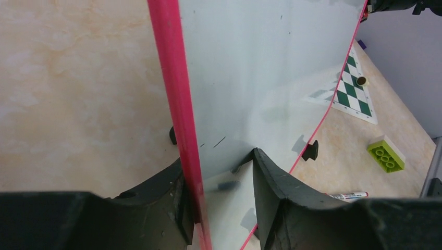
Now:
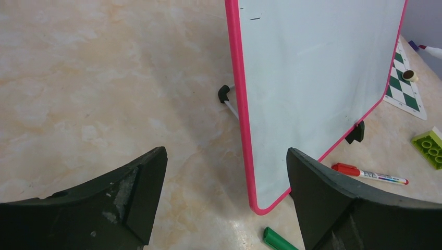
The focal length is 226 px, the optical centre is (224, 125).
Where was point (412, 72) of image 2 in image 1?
[364, 78]
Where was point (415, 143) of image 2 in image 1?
[370, 151]
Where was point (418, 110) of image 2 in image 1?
[370, 115]
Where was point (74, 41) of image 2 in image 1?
[7, 115]
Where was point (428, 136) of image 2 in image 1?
[381, 146]
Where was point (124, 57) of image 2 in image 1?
[78, 123]
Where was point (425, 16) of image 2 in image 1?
[371, 17]
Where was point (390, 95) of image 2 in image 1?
[348, 105]
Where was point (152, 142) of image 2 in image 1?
hidden
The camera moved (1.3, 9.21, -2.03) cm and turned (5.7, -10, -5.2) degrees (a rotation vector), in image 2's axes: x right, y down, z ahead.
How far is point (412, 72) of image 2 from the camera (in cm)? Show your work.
Match in image 1: (364, 78)
Lens distortion: small
Corrected for the turn = (364, 78) rotated by (-5.7, 10, 5.2) degrees = (427, 113)
Disparity in y = 113 - 72 = 41 px
Pixels from centre = 113 - 125 = -12 px
Depth = (focal length * move down - pixels from centre * move ahead) / disparity = (226 * 9.21 - (-12) * (-2.03)) / 41 = (2081.46 - 24.36) / 41 = 2057.1 / 41 = 50.2 cm
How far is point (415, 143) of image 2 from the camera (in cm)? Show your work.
Match in image 1: (370, 151)
Lens distortion: small
Corrected for the turn = (370, 151) rotated by (-5.7, 10, 5.2) degrees = (433, 197)
Disparity in y = 197 - 143 = 54 px
Pixels from centre = 197 - 125 = 72 px
Depth = (focal length * move down - pixels from centre * move ahead) / disparity = (226 * 9.21 - 72 * (-2.03)) / 54 = (2081.46 - (-146.16)) / 54 = 2227.62 / 54 = 41.3 cm
